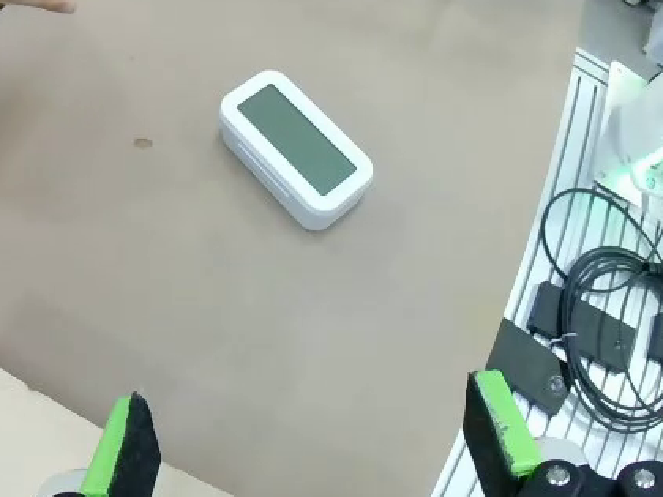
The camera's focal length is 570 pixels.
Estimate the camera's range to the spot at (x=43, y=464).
28.0 cm.
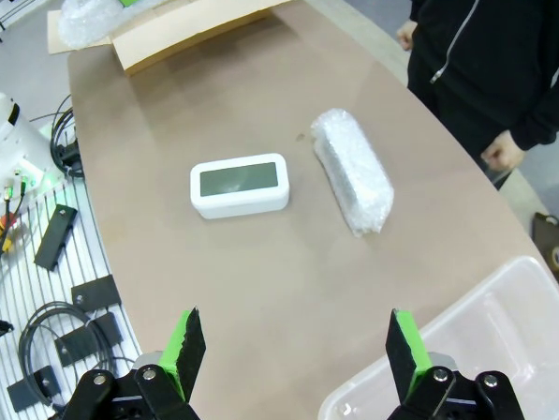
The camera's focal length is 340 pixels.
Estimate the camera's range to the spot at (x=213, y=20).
48.9 cm.
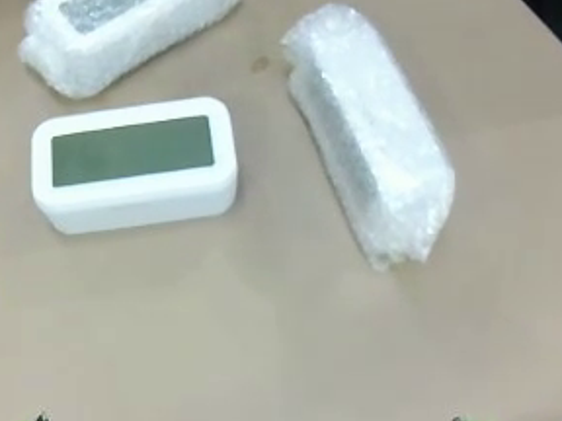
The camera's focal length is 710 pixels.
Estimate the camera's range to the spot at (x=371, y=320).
40.8 cm.
